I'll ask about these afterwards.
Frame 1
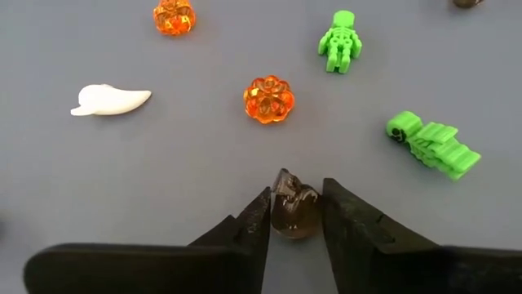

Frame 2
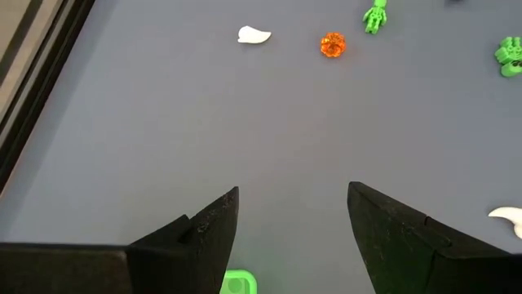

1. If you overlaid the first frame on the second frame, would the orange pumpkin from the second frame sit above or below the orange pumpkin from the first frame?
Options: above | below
above
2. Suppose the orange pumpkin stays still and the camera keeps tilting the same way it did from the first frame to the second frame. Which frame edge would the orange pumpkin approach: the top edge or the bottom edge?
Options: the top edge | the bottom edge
the top edge
